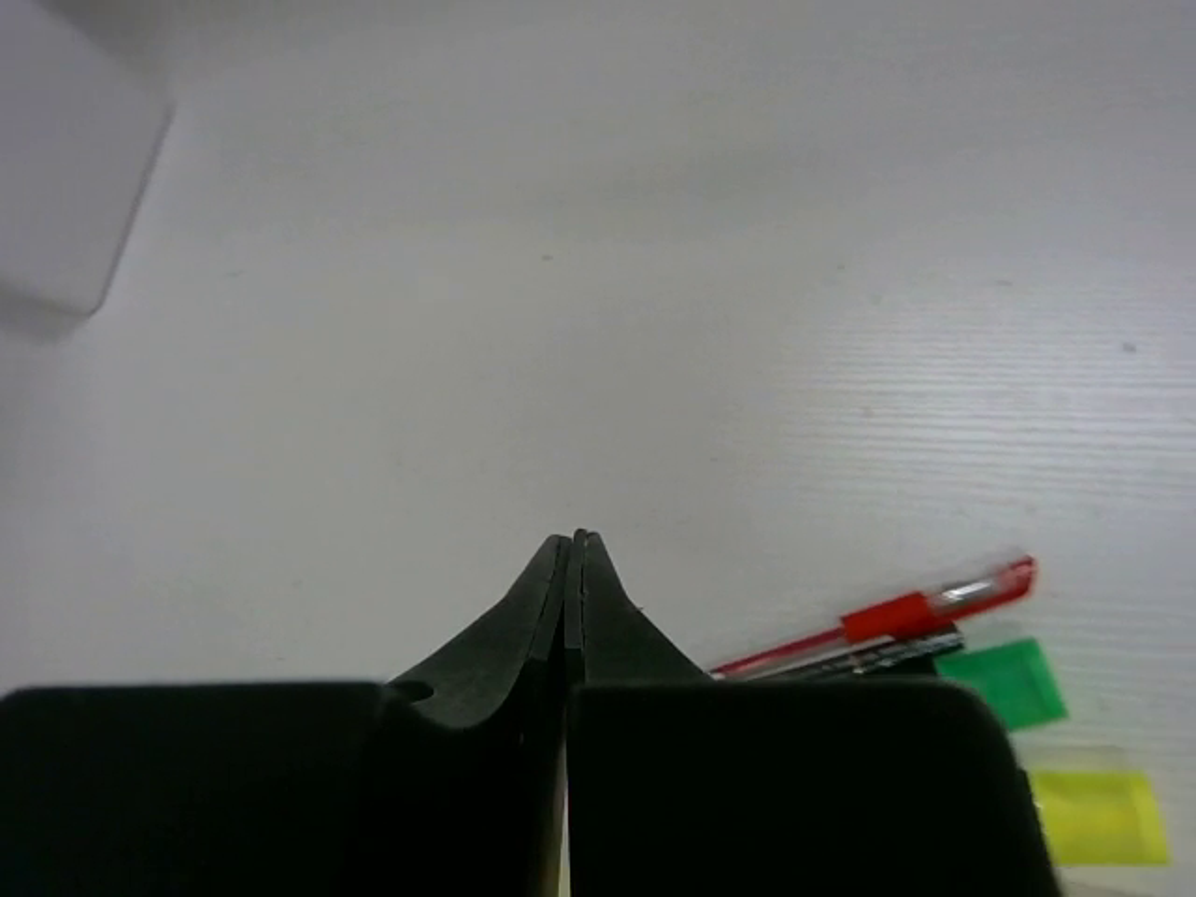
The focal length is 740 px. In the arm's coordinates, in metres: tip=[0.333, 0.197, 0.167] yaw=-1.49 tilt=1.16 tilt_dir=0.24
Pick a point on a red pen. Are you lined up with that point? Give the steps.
Red pen: pixel (897, 613)
Going straight down, the gripper lands at: (722, 594)
Error right in the picture ≈ 0.061 m
Error up in the picture ≈ -0.009 m
Picture right, in the arm's axes = (cos(yaw), sin(yaw)) = (cos(-1.49), sin(-1.49)) = (0.081, -0.997)
Picture up, in the arm's axes = (-sin(yaw), cos(yaw)) = (0.997, 0.081)
Move = error right × picture right + error up × picture up = 0.061 × (0.081, -0.997) + (-0.009) × (0.997, 0.081) = (-0.004, -0.062) m
Goal = tip + move = (0.333, 0.197) + (-0.004, -0.062) = (0.329, 0.135) m
Length of the move = √((-0.004)² + (-0.062)²) = 0.062 m
Lined up (within 0.02 m)? 0.062 ≥ 0.02, so no
